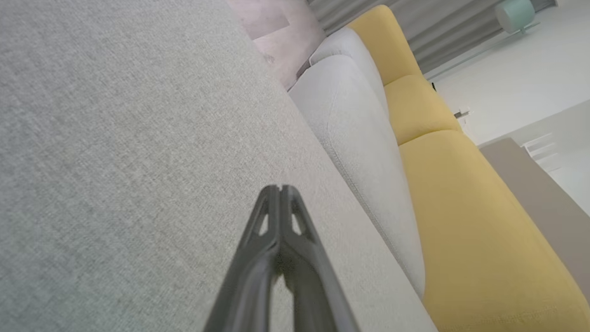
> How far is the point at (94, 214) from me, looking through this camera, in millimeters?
It's roughly 128 millimeters from the lens.
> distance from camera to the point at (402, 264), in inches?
Depth: 29.4 inches.
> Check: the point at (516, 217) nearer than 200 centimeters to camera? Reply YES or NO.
YES.
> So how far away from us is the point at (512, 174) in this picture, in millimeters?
1547 millimeters, roughly.
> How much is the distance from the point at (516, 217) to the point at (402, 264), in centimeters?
They're about 48.2 centimeters apart.
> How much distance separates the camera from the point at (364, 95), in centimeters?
Roughly 118.2 centimeters from the viewpoint.
